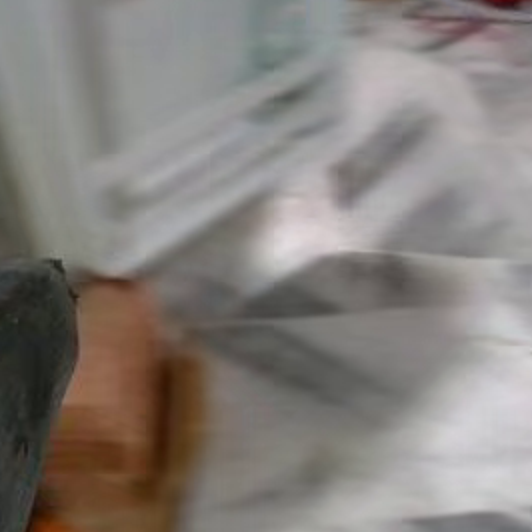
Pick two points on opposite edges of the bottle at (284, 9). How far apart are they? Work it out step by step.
Actual size ≈ 5.6 cm
Opposite edges: (255, 9), (305, 9)
Size in the image = 305 − 255 = 50 px
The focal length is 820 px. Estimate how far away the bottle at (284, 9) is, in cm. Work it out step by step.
Distance from the camera = focal length × actual size / size in the image = 820 × 5.6 / 50 = 91.8 cm
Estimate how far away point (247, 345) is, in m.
1.095
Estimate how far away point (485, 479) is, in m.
0.942
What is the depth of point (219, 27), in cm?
86.4
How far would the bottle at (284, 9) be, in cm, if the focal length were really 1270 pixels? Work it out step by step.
Distance from the camera = focal length × actual size / size in the image = 1270 × 5.6 / 50 = 142.2 cm
